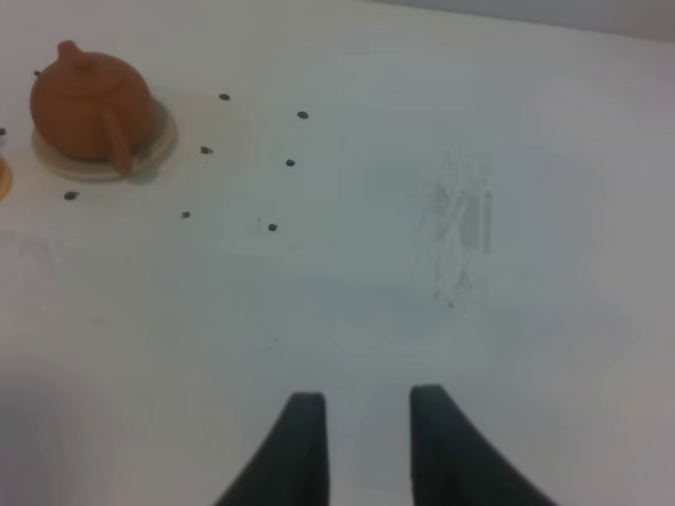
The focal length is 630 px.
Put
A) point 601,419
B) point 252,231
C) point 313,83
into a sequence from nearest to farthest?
1. point 601,419
2. point 252,231
3. point 313,83

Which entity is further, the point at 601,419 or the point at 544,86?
the point at 544,86

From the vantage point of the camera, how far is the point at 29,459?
0.360m

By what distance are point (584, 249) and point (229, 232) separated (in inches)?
10.41

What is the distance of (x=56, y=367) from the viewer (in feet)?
1.299

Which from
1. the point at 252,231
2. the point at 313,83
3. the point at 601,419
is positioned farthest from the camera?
the point at 313,83

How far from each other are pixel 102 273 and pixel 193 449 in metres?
0.147

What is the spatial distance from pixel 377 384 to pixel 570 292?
0.158 metres

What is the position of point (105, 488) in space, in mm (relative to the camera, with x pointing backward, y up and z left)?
(-101, -37, 36)

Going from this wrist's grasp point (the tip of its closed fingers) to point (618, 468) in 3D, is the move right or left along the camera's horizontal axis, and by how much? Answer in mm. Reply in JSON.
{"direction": "right", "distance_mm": 43}

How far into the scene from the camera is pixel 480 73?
2.017ft

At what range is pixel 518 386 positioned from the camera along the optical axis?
1.318 ft

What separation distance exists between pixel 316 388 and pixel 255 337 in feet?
0.177

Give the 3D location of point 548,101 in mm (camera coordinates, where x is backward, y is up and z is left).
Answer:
(-590, 143, -197)

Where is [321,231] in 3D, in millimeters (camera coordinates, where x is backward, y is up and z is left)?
(-475, 20, 11)

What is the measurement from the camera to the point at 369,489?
35.6 cm

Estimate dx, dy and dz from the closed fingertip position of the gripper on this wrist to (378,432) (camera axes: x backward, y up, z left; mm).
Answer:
(-258, -73, -21)

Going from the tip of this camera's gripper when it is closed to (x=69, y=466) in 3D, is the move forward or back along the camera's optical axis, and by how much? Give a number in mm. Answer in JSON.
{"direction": "back", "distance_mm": 27}

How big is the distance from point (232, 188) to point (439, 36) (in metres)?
0.298

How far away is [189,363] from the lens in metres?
0.402

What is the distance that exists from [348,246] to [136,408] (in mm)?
183

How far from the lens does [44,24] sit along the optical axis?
0.629 metres

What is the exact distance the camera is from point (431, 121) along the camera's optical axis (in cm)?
56.4

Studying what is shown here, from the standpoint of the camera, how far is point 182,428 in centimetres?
37.5

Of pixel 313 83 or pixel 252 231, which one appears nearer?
pixel 252 231

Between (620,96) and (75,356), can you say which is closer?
(75,356)

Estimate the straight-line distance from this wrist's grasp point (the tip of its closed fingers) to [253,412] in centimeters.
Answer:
27.5
